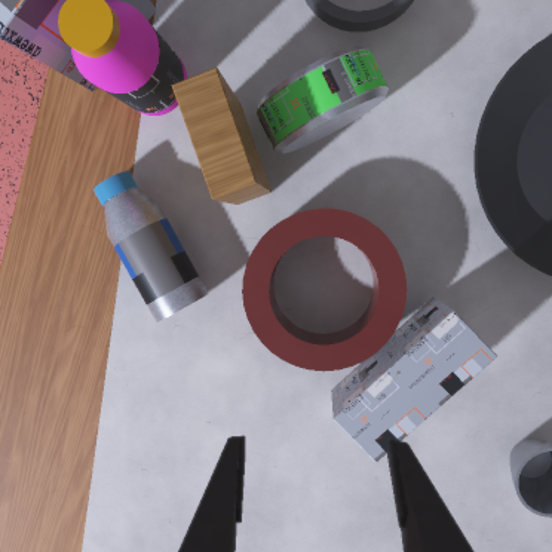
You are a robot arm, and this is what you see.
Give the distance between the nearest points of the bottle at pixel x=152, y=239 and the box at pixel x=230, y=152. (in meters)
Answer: About 0.049 m
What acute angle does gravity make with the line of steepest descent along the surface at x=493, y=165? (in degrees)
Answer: About 59 deg
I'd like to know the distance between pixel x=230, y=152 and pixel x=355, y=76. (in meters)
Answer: About 0.098 m
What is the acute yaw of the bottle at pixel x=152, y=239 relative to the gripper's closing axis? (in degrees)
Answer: About 60 deg
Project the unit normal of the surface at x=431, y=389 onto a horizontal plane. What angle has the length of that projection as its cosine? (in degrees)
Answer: About 90 deg
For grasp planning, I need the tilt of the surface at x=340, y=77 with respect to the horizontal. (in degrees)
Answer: About 19 deg
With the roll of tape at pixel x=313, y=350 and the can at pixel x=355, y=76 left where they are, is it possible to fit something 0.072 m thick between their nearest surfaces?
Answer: No
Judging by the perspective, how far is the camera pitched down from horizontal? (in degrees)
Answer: About 84 deg
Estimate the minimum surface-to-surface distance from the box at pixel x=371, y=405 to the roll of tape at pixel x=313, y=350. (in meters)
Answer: About 0.007 m
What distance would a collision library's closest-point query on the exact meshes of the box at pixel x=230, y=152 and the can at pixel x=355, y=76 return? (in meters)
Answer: About 0.010 m
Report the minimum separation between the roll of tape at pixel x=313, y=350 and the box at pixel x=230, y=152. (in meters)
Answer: About 0.023 m
